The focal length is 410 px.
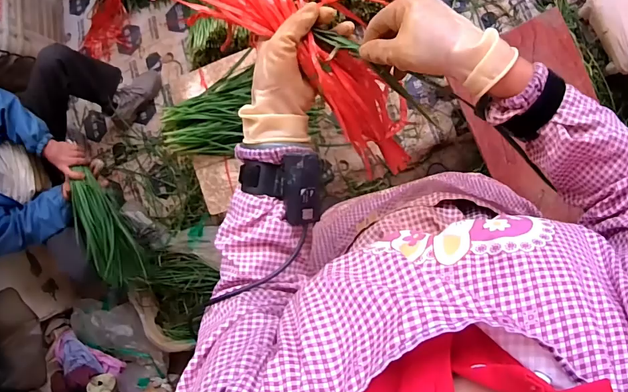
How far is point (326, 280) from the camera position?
30.2 centimetres

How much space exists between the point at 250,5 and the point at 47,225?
1099mm

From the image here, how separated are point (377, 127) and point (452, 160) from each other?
100.2 cm

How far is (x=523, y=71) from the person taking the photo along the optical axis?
30.8 centimetres

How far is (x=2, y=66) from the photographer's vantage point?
3.656ft

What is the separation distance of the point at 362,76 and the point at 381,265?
8.52 inches

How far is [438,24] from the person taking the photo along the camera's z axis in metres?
0.320

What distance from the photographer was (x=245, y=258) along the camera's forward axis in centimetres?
40.6

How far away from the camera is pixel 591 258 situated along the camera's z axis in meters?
0.250

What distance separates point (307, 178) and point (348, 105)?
92mm

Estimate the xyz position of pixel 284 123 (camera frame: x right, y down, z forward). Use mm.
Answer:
(-29, -72, 408)

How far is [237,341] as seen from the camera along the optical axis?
12.20 inches

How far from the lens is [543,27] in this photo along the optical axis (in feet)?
2.977

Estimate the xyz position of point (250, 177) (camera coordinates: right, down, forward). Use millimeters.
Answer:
(-64, -18, 418)

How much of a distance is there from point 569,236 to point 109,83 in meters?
1.338

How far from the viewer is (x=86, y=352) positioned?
56.88 inches

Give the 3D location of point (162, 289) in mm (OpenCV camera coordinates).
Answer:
(-529, 350, 1382)
